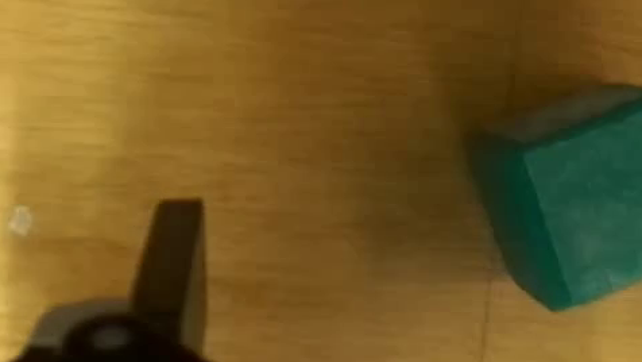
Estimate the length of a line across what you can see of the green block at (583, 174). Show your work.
True size ≈ 3.8 cm
Edge pixels: (557, 102), (626, 288)
Size in pixels = √((626 - 557)² + (288 - 102)²) = 198 px
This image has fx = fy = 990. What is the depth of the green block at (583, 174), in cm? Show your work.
Distance from the camera = focal length · true size / size in pixels = 990 · 3.8 / 198 = 19.0 cm
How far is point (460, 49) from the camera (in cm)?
20.3
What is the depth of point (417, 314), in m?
0.208
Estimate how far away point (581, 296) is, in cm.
18.4
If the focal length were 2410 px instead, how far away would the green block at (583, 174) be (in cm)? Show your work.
Distance from the camera = focal length · true size / size in pixels = 2410 · 3.8 / 198 = 46.3 cm
